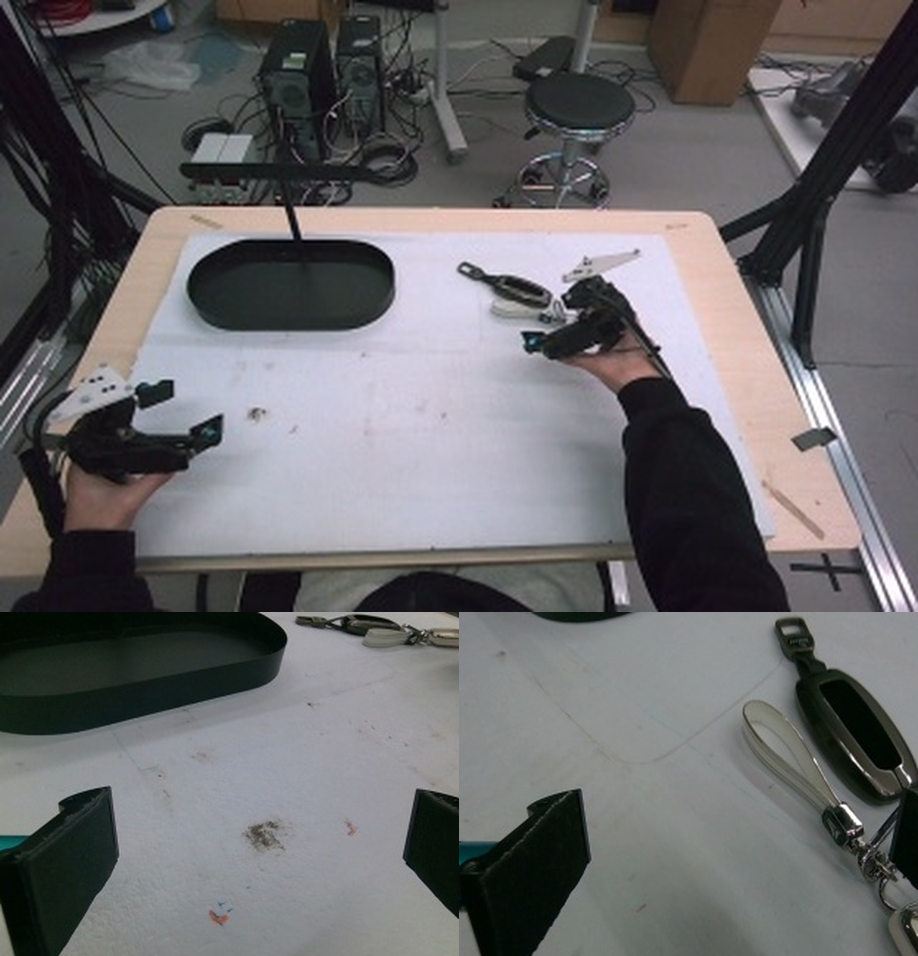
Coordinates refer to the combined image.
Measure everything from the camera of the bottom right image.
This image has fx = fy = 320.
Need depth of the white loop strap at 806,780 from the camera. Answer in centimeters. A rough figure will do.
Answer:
15 cm
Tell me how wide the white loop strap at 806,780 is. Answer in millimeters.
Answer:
20 mm
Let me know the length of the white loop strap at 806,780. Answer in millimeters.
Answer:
72 mm
